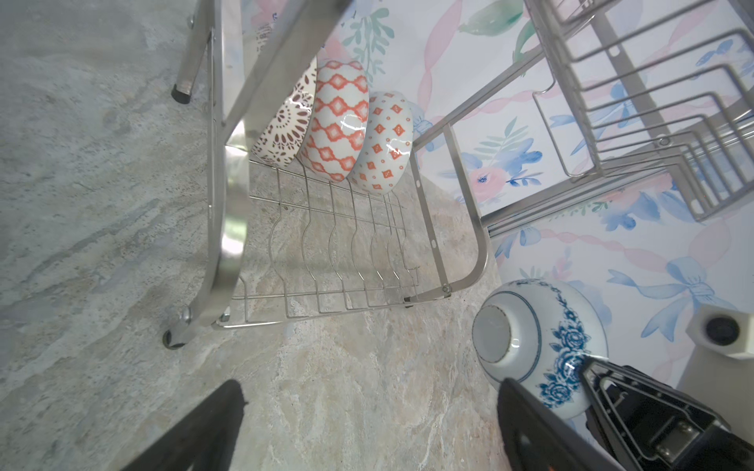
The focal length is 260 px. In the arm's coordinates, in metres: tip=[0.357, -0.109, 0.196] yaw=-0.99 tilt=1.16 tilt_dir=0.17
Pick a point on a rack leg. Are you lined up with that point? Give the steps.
Rack leg: at (202, 15)
Where the gripper would land if lowered straight down: (210, 404)
Offset right in the image ≈ -0.105 m
Offset up in the image ≈ 0.258 m
Image right, in the arm's axes = (cos(yaw), sin(yaw)) = (cos(-0.99), sin(-0.99)) = (0.549, -0.836)
Image up, in the arm's axes = (-sin(yaw), cos(yaw)) = (0.836, 0.549)
Move = offset right × image right + offset up × image up = -0.105 × (0.549, -0.836) + 0.258 × (0.836, 0.549) = (0.158, 0.229) m
Goal = tip + move = (0.357, -0.109) + (0.158, 0.229) = (0.515, 0.120) m
Length of the move = √(0.158² + 0.229²) = 0.278 m
Lined up (within 0.02 m)? 0.278 ≥ 0.02, so no
